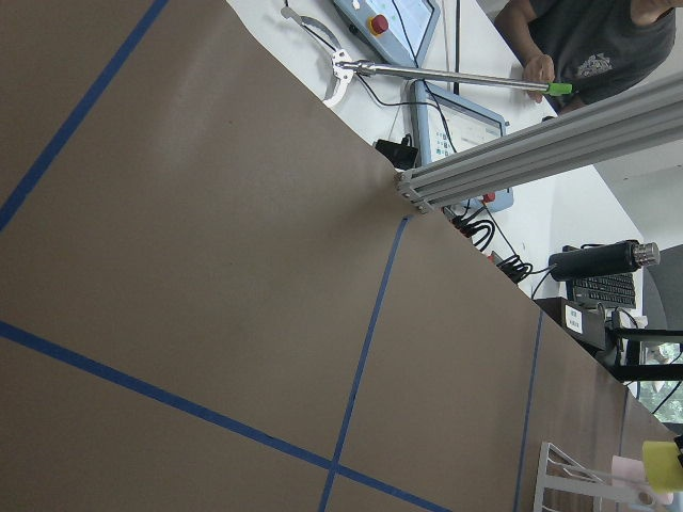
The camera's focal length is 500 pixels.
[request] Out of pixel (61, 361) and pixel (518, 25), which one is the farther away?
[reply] Between pixel (61, 361) and pixel (518, 25), the more distant from the lens is pixel (518, 25).
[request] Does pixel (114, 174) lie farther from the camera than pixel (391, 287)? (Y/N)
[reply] N
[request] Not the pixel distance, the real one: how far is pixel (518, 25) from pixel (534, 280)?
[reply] The direct distance between pixel (518, 25) and pixel (534, 280) works out to 29.1 inches.
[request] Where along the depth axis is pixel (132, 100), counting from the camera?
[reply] The depth of pixel (132, 100) is 18.4 inches.
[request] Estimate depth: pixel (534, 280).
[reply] From where the picture was taken, pixel (534, 280) is about 45.3 inches away.
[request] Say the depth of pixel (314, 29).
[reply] Pixel (314, 29) has a depth from the camera of 31.4 inches.
